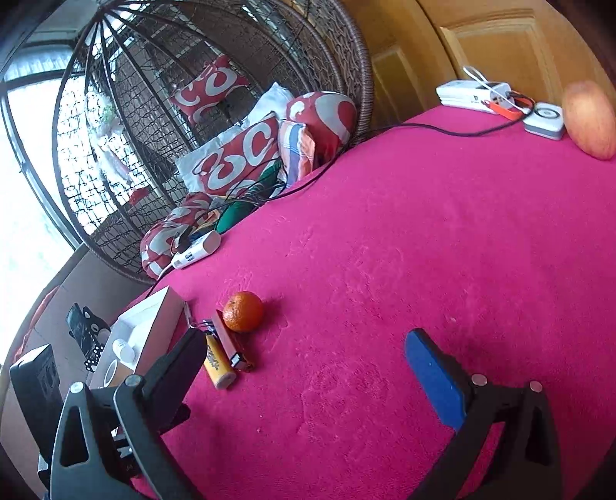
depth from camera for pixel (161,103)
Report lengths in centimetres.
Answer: 71.4 centimeters.
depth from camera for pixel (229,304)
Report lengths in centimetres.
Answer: 21.0 centimeters.
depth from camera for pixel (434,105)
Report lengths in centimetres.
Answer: 41.4 centimeters.
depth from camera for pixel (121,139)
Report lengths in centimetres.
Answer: 65.3 centimeters.
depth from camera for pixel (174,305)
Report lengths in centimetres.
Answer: 32.1 centimeters.
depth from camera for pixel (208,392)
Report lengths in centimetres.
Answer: 18.5 centimeters.
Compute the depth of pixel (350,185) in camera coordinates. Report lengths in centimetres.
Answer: 30.2 centimeters.
